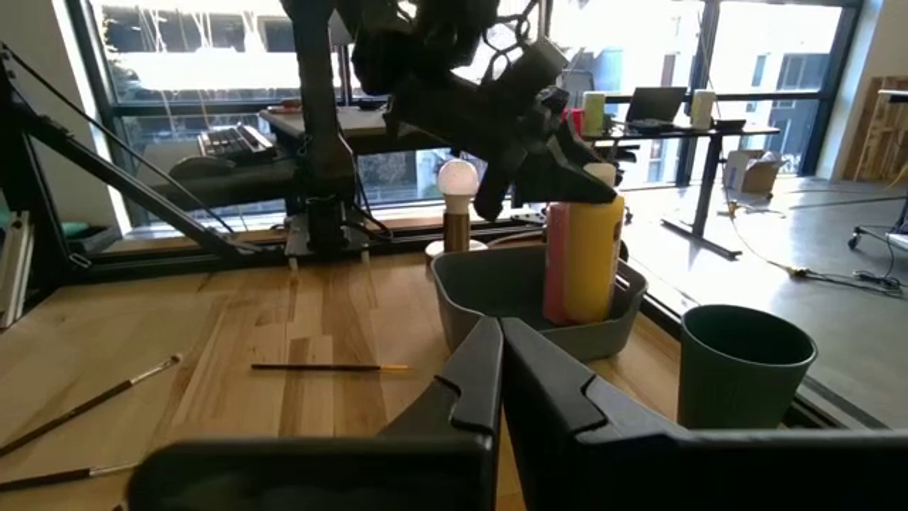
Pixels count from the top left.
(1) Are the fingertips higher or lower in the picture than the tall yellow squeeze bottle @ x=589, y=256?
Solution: In the picture, the fingertips appear lower than the tall yellow squeeze bottle @ x=589, y=256.
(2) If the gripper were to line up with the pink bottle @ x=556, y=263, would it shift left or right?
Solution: Pretty sure it's right.
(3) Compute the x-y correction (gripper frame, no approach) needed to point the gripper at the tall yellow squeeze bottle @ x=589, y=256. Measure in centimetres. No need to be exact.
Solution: Move the gripper 10 cm to the right and 9 cm down.
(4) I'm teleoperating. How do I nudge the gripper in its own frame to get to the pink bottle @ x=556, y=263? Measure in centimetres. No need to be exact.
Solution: Measured from the fingertips in the gripper's own frame, the pink bottle @ x=556, y=263 lies 8 cm to the right, 11 cm down and 32 cm forward.
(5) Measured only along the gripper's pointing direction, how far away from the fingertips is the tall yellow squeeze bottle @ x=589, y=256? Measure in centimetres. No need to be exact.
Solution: Approximately 30 cm.
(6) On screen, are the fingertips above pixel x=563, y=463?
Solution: Yep.
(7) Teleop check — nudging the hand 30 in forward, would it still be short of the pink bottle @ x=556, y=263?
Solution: Nope
